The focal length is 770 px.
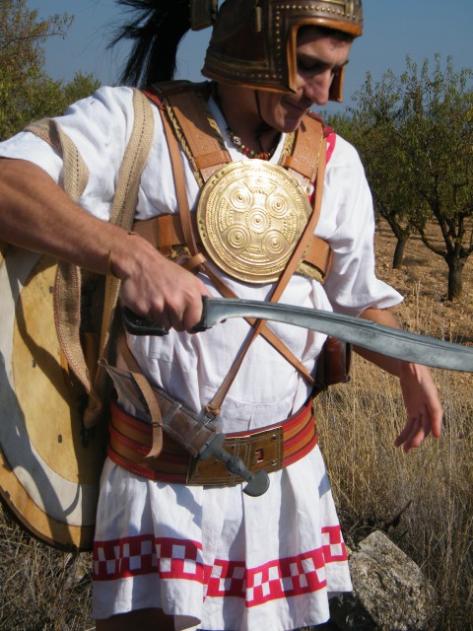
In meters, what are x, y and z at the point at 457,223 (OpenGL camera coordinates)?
(4.07, 1.70, -14.08)

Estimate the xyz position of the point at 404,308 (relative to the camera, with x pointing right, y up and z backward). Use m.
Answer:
(2.74, 0.12, -12.46)

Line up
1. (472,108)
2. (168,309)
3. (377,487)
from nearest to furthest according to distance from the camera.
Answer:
(168,309) < (377,487) < (472,108)

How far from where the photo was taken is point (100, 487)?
2109 millimetres

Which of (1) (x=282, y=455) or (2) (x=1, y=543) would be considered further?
(2) (x=1, y=543)

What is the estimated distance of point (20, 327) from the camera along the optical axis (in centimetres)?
194

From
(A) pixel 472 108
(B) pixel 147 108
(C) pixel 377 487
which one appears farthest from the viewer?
(A) pixel 472 108

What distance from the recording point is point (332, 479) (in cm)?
386

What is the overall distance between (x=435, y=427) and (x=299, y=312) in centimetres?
82

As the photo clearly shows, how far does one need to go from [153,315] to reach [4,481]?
0.67 meters

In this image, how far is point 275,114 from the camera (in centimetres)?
194

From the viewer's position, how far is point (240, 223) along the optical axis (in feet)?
6.53

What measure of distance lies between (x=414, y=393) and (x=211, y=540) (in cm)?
70

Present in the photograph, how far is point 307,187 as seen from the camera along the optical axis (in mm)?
2066

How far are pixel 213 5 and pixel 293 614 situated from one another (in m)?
1.64

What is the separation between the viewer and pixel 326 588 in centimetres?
211

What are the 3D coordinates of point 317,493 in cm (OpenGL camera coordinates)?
(23, -49, -212)

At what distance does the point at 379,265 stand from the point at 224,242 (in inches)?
621

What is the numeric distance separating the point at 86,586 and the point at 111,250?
2022 millimetres

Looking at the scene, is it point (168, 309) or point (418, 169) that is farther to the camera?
point (418, 169)

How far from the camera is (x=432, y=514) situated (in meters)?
3.62

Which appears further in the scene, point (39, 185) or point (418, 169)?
point (418, 169)

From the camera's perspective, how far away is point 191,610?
181cm
